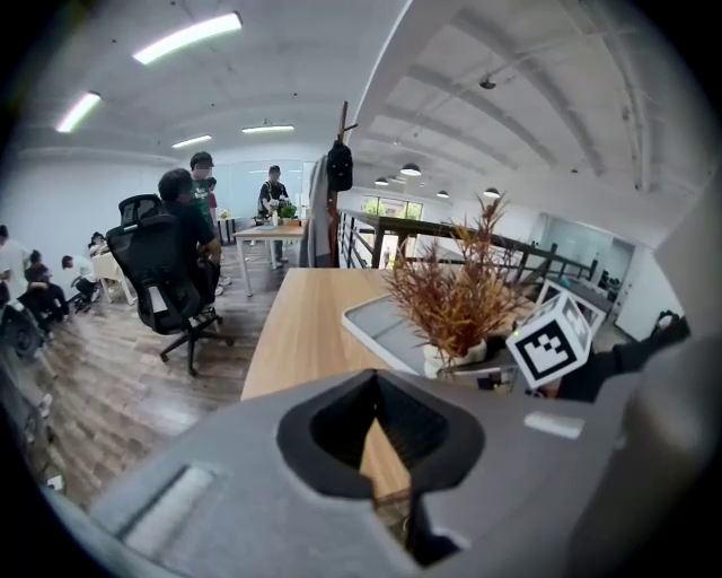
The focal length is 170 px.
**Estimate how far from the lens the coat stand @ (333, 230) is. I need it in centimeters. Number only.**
106.2

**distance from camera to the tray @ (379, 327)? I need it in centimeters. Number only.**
42.5

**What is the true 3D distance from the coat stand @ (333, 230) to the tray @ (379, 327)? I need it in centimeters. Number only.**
83.2

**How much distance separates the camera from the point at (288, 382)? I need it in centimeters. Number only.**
26.8

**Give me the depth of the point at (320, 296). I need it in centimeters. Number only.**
56.6

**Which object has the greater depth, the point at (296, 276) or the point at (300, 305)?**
point at (296, 276)

